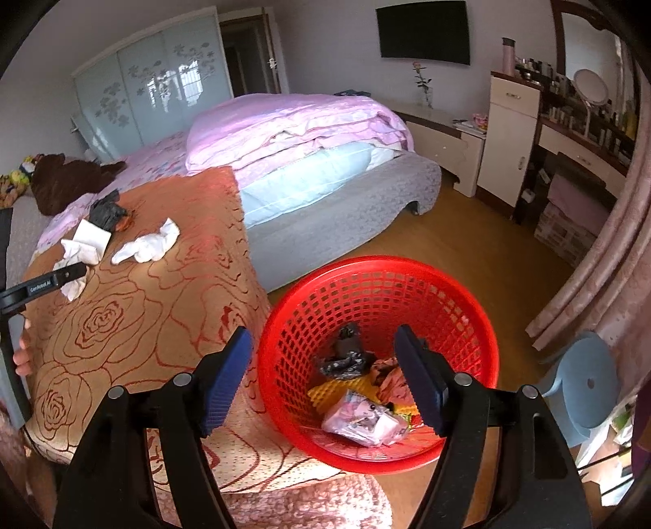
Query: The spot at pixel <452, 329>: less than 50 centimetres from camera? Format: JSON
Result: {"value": true}
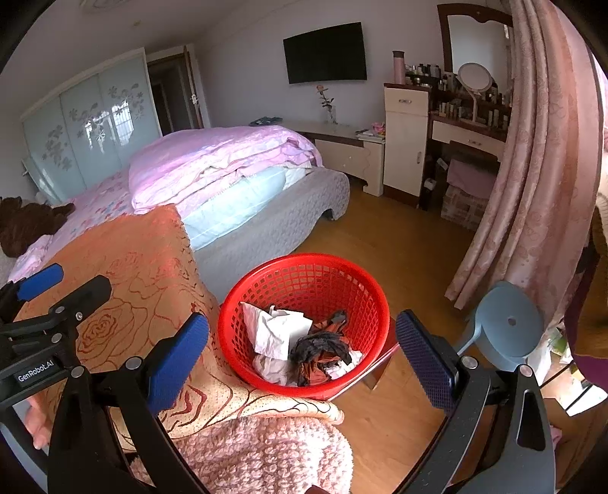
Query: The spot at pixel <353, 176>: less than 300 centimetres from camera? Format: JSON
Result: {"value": true}
